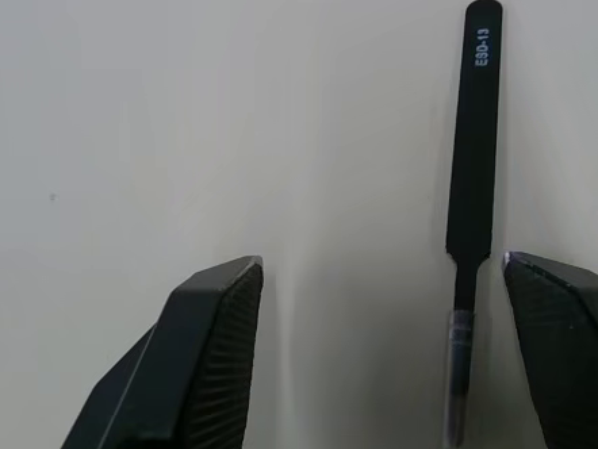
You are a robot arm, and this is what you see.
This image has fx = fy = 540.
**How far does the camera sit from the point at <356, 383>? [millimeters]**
99 millimeters

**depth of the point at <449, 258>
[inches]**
4.1 inches

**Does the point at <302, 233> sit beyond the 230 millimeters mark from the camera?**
No

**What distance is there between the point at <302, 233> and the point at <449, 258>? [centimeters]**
3.2 centimeters

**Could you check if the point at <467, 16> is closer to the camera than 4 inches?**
No

